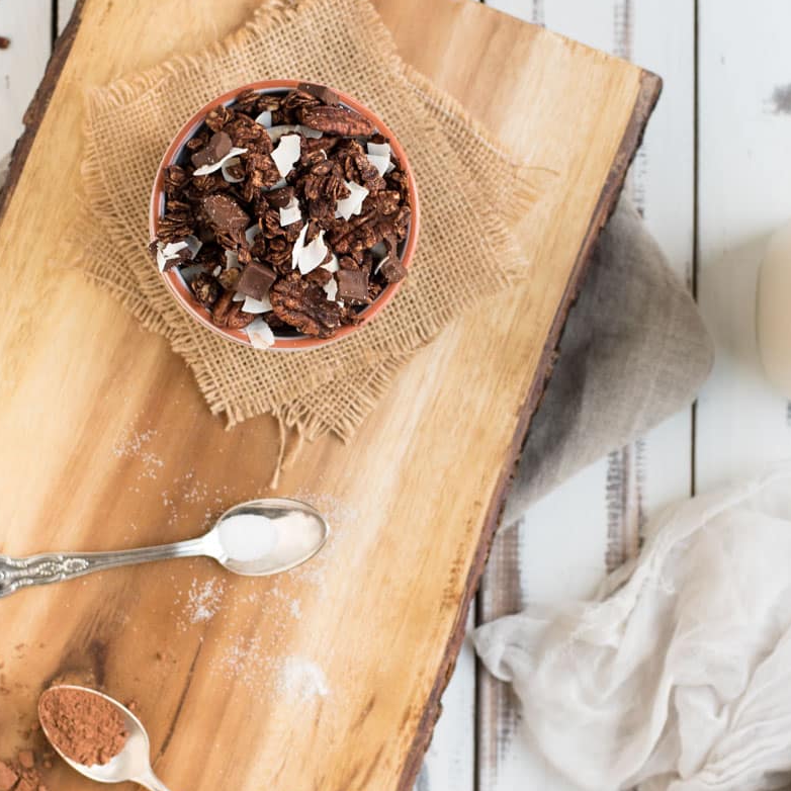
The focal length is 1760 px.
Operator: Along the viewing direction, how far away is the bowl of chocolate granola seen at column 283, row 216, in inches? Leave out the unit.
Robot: 24.5
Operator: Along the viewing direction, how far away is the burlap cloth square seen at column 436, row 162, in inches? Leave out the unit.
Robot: 26.9
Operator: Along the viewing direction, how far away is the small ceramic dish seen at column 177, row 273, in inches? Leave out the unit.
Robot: 25.3
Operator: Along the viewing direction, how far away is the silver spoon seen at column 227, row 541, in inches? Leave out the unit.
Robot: 27.0
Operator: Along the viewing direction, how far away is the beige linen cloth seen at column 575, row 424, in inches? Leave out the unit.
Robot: 29.4
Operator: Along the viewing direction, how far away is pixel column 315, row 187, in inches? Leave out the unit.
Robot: 24.6
